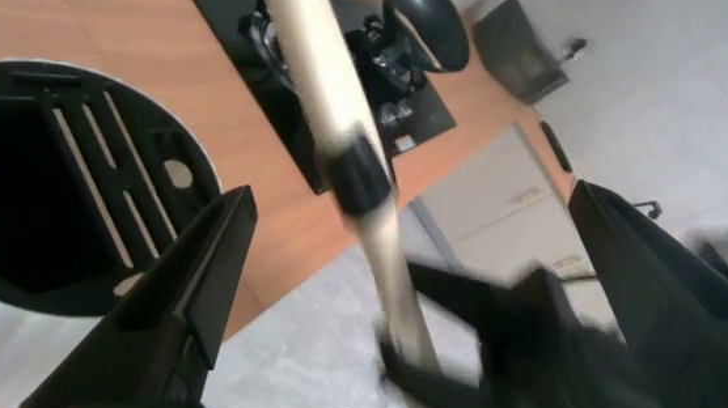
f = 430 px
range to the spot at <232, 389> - 4.2 ft.
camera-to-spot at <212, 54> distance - 2.1 ft.
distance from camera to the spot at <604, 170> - 7.5 ft.
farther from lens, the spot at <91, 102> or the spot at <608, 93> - The spot at <608, 93>.
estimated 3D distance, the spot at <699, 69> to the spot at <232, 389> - 8.0 ft.
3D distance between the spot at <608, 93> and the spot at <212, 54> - 7.2 ft.
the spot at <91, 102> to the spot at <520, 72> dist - 6.5 ft.
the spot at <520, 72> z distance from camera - 6.3 ft.
